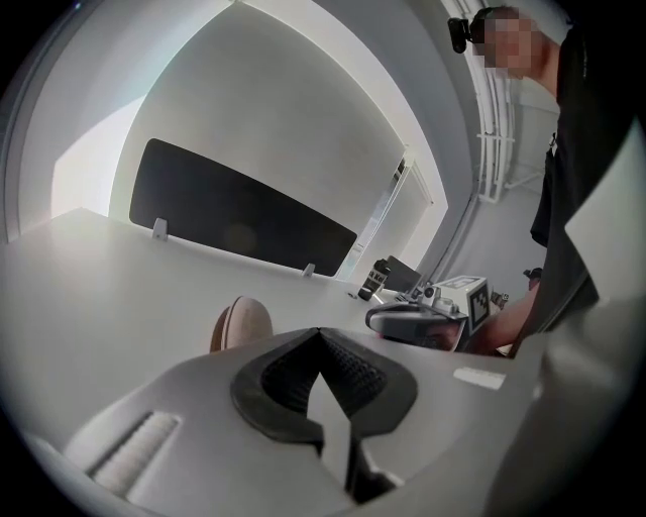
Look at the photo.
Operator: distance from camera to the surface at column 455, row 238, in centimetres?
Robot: 227.0
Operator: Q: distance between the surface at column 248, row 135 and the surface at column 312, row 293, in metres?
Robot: 0.630
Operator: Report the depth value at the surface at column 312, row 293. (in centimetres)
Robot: 52.0
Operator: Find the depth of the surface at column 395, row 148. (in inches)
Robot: 34.1
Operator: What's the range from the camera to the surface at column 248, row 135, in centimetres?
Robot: 44.9
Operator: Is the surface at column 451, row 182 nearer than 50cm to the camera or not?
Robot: No.
